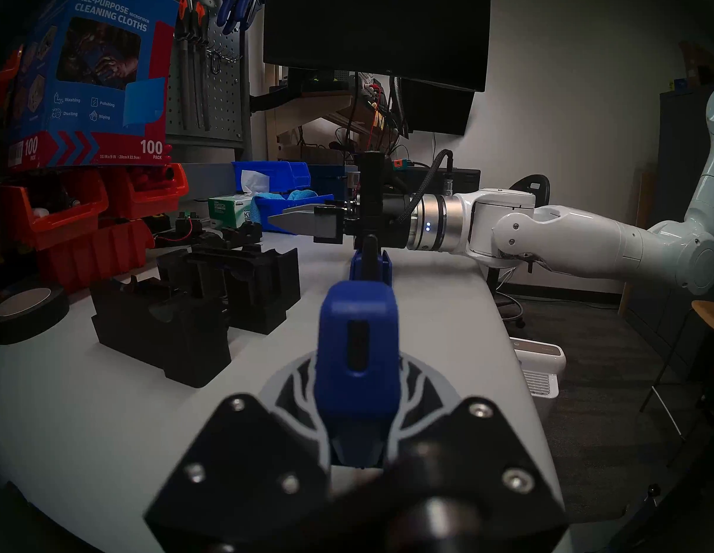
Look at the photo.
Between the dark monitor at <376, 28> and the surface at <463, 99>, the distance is 1.7 m.
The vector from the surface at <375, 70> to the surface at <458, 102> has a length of 1.7 m.
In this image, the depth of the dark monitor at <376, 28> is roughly 0.6 m.
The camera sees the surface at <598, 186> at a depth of 2.1 m.
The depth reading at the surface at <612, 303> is 2.3 m.
